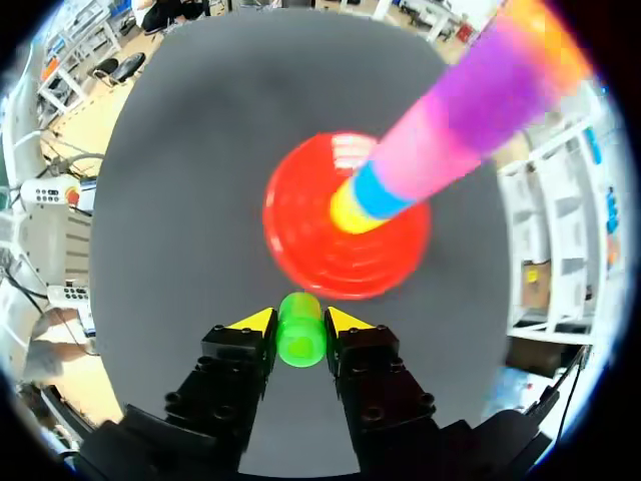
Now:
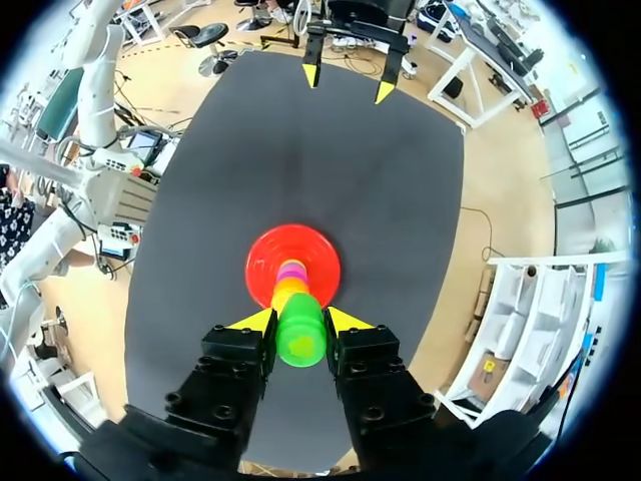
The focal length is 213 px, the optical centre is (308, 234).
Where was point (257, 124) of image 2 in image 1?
[210, 67]
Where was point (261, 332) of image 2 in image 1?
on the gripper
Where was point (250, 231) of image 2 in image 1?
[246, 179]
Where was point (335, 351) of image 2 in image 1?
on the gripper
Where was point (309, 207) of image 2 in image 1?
[323, 118]
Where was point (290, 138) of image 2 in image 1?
[259, 64]
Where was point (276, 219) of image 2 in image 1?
[282, 147]
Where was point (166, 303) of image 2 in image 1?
[153, 368]
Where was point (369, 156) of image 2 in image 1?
[360, 61]
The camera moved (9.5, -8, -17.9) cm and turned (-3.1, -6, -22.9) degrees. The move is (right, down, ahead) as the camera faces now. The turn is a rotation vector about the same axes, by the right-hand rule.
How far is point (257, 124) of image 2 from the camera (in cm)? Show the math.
In image 1: (210, 67)
Lens distortion: too large to triangulate
Depth by eye ≈ 40.6 cm
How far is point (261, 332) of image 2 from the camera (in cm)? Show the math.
In image 1: it moves with the camera, so can't triangulate
Depth by eye ≈ 8.5 cm
